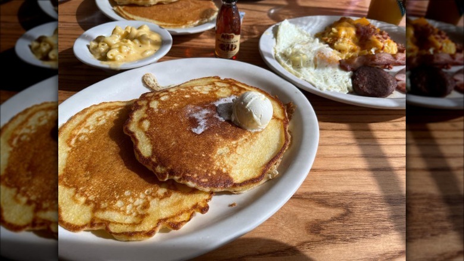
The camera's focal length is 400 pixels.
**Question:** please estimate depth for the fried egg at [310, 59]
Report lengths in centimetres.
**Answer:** From where the picture was taken, the fried egg at [310, 59] is about 61.4 cm away.

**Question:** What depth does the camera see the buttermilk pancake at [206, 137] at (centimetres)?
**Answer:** From where the picture was taken, the buttermilk pancake at [206, 137] is about 44.8 cm away.

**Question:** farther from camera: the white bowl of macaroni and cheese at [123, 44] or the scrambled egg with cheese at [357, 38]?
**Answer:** Of the white bowl of macaroni and cheese at [123, 44] and the scrambled egg with cheese at [357, 38], the one farther from the camera is the scrambled egg with cheese.

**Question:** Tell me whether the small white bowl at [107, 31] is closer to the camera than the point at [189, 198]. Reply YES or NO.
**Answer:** NO

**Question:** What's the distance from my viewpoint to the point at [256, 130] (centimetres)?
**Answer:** The point at [256, 130] appears at a camera distance of 46.4 cm.

